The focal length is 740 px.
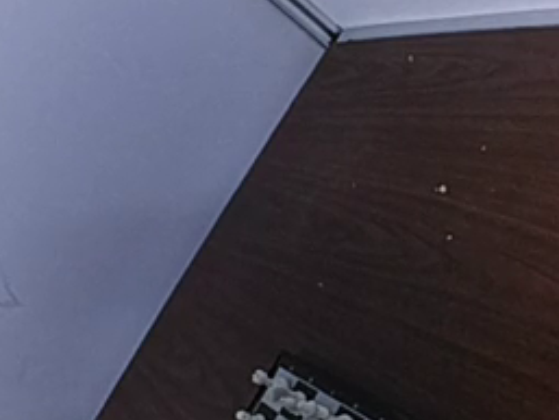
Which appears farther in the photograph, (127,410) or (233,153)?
(233,153)

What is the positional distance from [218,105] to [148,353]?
328mm

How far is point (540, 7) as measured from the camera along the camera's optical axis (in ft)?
2.116

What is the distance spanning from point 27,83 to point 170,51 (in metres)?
0.186

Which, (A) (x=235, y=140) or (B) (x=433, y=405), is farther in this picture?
(A) (x=235, y=140)

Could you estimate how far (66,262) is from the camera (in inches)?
34.84

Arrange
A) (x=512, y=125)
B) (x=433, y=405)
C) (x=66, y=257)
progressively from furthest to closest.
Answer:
(x=66, y=257), (x=512, y=125), (x=433, y=405)

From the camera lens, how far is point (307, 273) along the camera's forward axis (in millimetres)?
686

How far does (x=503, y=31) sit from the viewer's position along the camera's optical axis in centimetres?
65.7

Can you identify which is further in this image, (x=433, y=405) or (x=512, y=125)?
(x=512, y=125)

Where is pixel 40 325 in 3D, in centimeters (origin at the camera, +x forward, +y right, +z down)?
(87.9, -29.8, 14.2)

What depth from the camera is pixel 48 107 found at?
0.852 m

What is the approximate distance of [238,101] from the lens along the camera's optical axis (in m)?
0.960

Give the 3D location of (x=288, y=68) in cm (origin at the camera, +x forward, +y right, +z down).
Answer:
(98.9, 1.1, -19.1)

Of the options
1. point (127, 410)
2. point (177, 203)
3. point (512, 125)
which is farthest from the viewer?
point (177, 203)

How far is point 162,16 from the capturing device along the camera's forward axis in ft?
2.956

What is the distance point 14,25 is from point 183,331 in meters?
0.410

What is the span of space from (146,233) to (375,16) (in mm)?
394

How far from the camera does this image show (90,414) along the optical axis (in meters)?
0.932

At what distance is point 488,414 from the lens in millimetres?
437

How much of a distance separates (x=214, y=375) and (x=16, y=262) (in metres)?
0.309

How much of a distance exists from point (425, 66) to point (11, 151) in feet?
1.587

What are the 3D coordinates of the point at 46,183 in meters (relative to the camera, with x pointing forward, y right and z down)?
(0.862, -0.281, -0.032)
